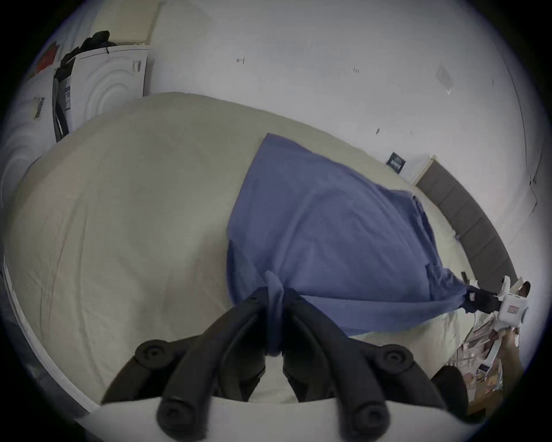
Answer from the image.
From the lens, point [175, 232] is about 0.176m away.
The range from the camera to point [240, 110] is 0.664m.
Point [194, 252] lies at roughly 0.171m from the camera.
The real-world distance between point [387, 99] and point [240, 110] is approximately 0.941m.
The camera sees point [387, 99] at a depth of 0.703m.
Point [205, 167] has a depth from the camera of 0.269m.
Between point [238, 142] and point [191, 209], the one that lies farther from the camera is point [238, 142].
